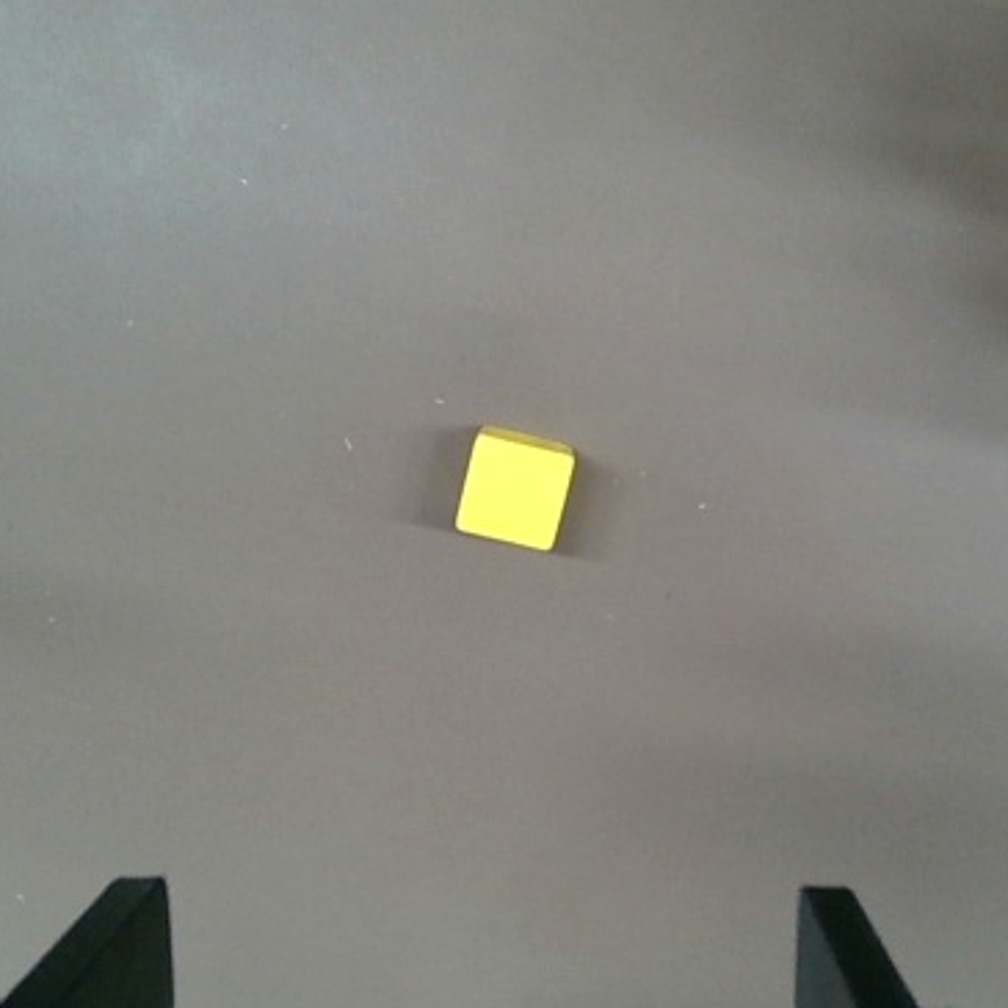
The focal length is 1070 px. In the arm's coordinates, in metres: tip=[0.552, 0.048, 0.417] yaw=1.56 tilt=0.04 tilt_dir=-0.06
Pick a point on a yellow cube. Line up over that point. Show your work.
Yellow cube: pixel (517, 492)
Spot straight below the gripper: (536, 528)
Gap right in the image ~ -0.009 m
Gap up in the image ~ 0.018 m
Image right, in the arm's axes = (cos(yaw), sin(yaw)) = (cos(1.56), sin(1.56)) = (0.011, 1.000)
Image up, in the arm's axes = (-sin(yaw), cos(yaw)) = (-1.000, 0.011)
Move = gap right * image right + gap up * image up = -0.009 * (0.011, 1.000) + 0.018 * (-1.000, 0.011) = (-0.018, -0.009) m
Goal = tip + move = (0.552, 0.048) + (-0.018, -0.009) = (0.534, 0.039) m
Length of the move = sqrt((-0.018)**2 + (-0.009)**2) = 0.02012 m
Lined up before the move (within 0.02 m)? 0.02012 >= 0.02, so no
